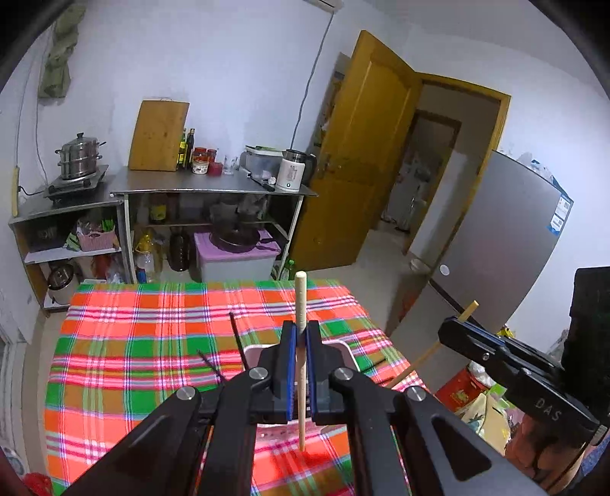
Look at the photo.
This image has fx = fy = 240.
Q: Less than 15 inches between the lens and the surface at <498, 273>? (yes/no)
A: no
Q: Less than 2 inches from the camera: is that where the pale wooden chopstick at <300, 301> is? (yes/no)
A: no
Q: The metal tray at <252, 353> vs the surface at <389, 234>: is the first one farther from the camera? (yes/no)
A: no
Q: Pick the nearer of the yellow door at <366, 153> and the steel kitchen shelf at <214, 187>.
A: the steel kitchen shelf
